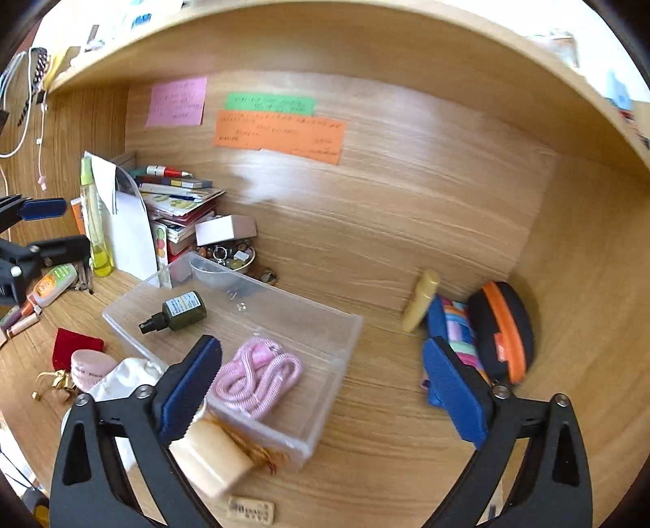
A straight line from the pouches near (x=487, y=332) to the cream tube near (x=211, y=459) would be 31.9 centimetres long.
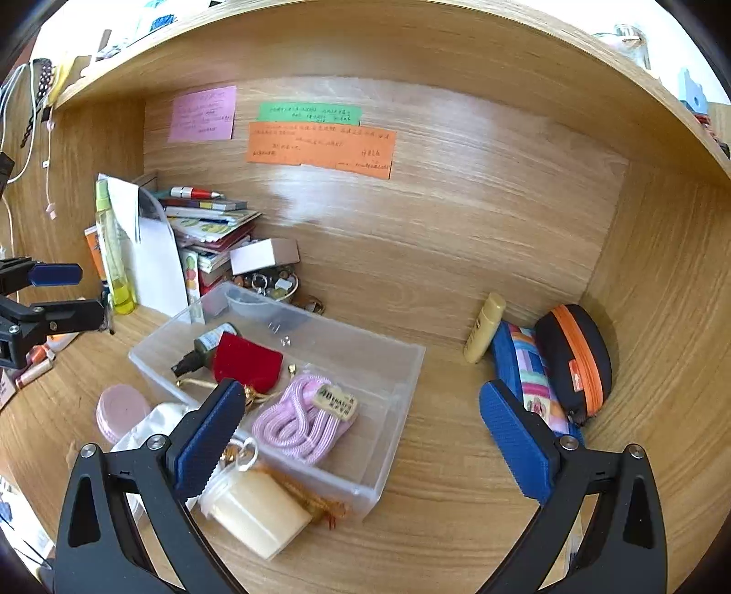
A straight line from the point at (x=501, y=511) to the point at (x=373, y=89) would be 48.6 centimetres long.
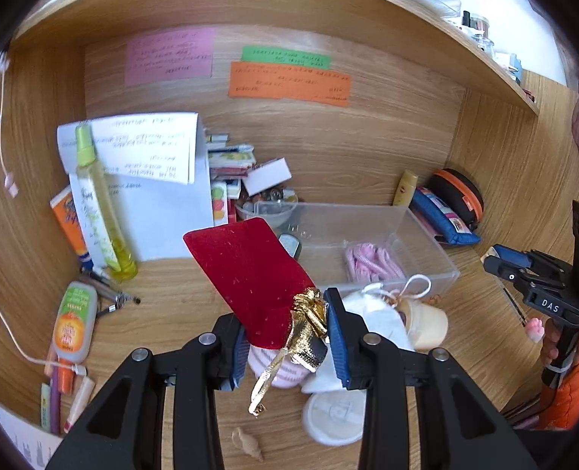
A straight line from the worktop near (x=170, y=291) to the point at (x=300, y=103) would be 35.6 centimetres long.
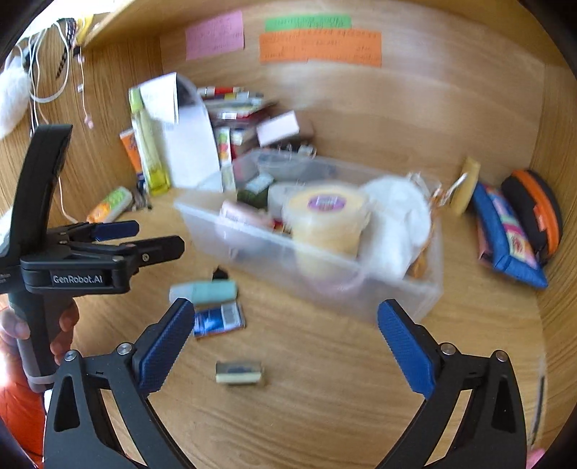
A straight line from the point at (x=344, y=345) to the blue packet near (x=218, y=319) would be 11.5 centimetres long.
